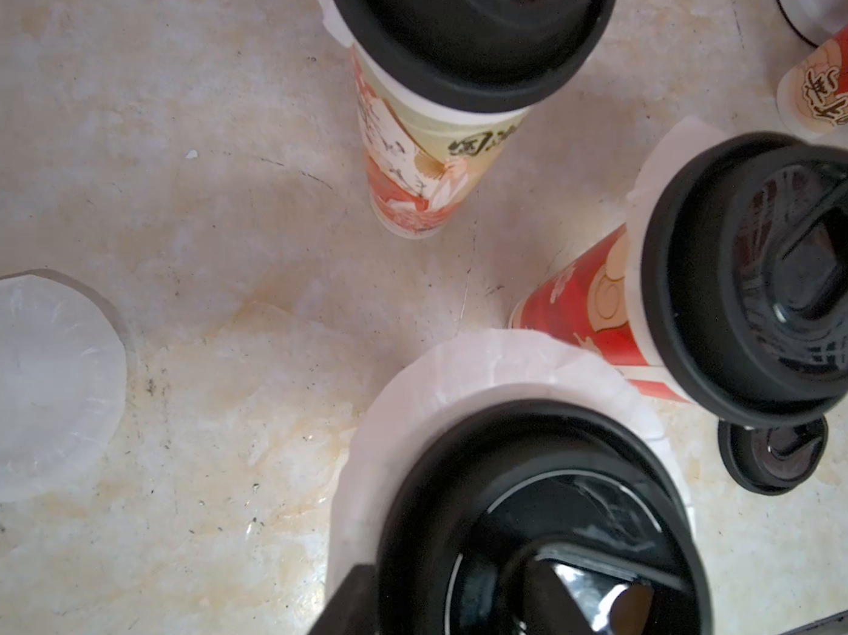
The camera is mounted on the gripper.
In gripper-forward terms, how far away is the black lid near x=484, y=53 from the tips?
1: 11.9 centimetres
2: 20.5 centimetres
3: 6.9 centimetres

3

To line the hand up with the black lid near x=484, y=53, how far left or right, and how far up or down?
1: 1.0 centimetres to the right, 10.6 centimetres up
2: 1.0 centimetres to the right, 10.6 centimetres down

1

